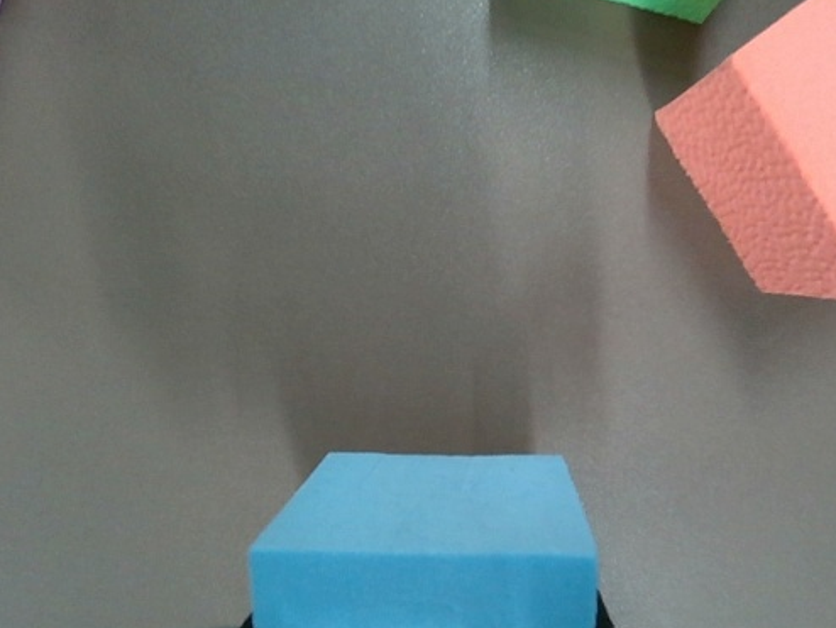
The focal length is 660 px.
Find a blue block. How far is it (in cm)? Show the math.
Position in the image: (427, 583)
Edges: (254, 611), (594, 611)
Apparent size = 594 - 254 = 340 px
Real size ≈ 5.5 cm
Distance from the camera = focal length · real size / apparent size = 660 · 5.5 / 340 = 10.7 cm
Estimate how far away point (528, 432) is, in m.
0.199
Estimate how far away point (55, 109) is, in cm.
18.5
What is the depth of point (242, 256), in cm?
19.1
